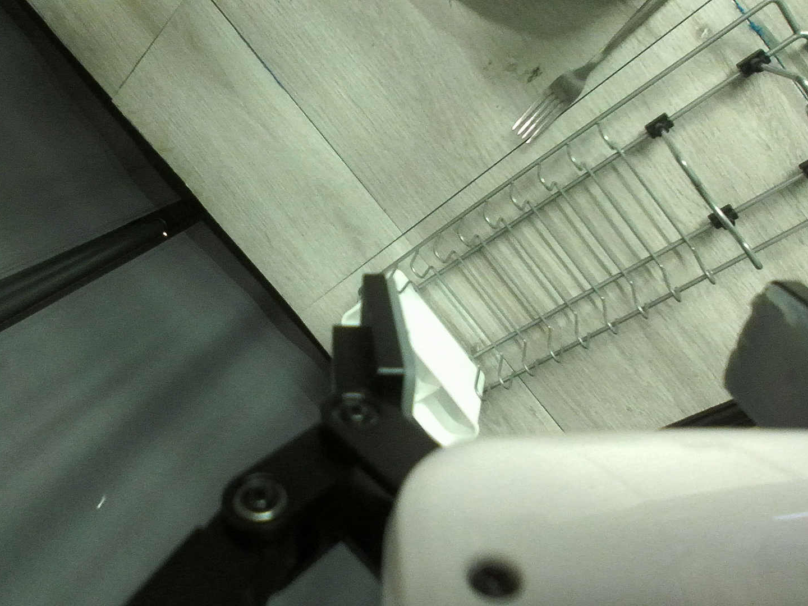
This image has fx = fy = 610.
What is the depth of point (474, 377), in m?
0.59
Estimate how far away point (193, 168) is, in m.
0.65
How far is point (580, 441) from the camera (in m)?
0.08
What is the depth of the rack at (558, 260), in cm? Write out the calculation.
Physical size: about 16.6 cm
Edge pixels: (582, 127), (694, 286)
Apparent size = sqrt((694 - 582)^2 + (286 - 127)^2) = 194 px
Distance = focal length * physical size / apparent size = 610 * 16.6 / 194 = 52.2 cm
